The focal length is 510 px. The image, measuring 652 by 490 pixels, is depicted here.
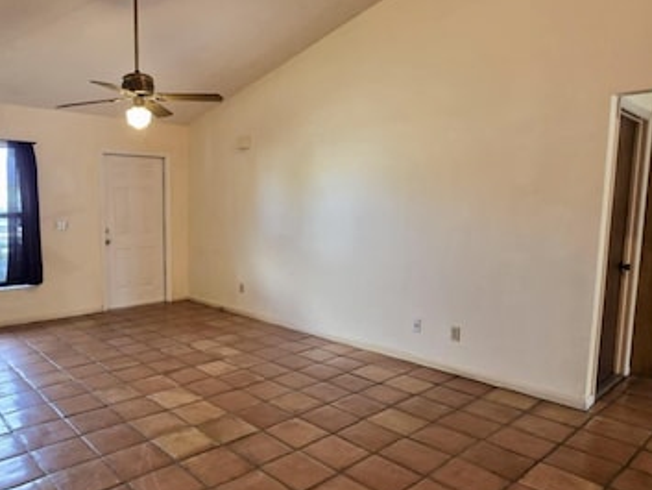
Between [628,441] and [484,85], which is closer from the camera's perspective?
[628,441]

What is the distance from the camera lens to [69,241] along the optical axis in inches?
216

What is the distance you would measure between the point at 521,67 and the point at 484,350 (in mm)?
2056

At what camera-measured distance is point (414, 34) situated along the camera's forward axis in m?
4.35

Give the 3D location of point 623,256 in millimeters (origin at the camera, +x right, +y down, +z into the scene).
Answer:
(2267, 91, 4513)

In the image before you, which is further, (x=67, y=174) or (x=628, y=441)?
(x=67, y=174)

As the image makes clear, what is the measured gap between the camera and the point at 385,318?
4.71 meters

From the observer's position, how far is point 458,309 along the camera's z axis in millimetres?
4289

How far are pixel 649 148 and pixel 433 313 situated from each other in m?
2.05

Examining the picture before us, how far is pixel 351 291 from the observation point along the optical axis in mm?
4938

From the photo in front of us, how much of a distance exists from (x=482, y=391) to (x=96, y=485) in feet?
9.16

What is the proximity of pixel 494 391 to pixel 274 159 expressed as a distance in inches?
119

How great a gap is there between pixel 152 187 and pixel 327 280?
2.78m

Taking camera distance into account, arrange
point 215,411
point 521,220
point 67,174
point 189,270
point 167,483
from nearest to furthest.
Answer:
point 167,483
point 215,411
point 521,220
point 67,174
point 189,270

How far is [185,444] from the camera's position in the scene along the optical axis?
283 cm

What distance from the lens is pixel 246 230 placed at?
5.89 m

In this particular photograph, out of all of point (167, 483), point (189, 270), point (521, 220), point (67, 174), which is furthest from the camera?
point (189, 270)

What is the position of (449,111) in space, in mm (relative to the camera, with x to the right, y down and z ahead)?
(911, -1023, 4213)

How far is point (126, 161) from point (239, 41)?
2.33 m

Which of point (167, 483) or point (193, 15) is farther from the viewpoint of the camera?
point (193, 15)

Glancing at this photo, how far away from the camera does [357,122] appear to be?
474cm

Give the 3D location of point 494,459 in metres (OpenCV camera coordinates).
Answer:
(0.88, 1.17, 2.99)

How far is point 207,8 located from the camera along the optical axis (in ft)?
13.0
